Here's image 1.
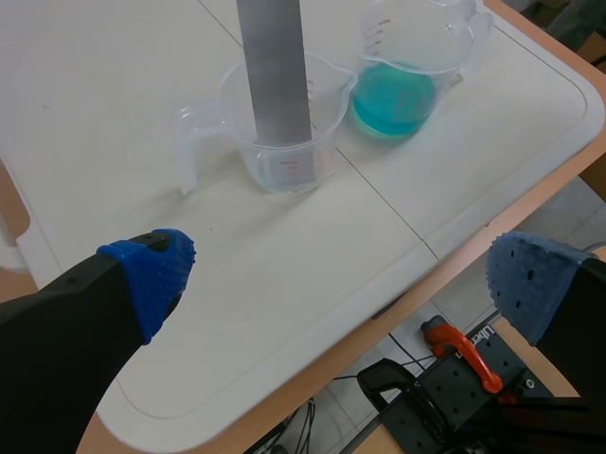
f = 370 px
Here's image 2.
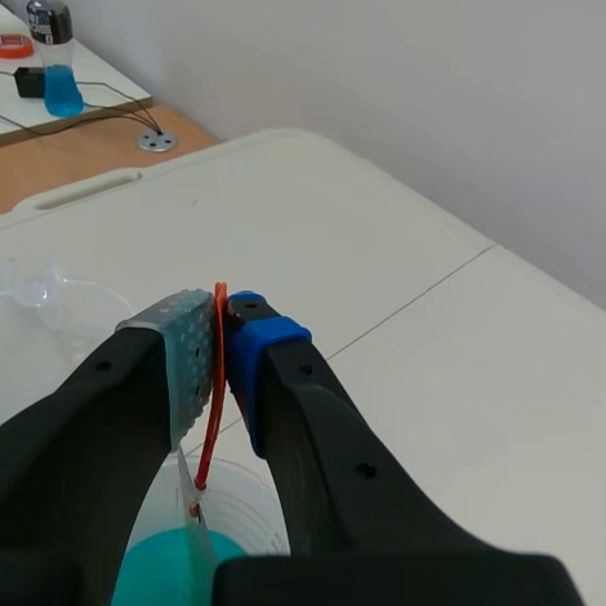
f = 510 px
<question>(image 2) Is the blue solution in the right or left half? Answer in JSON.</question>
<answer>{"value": "left"}</answer>
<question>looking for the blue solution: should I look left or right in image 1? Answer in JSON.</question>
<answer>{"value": "right"}</answer>
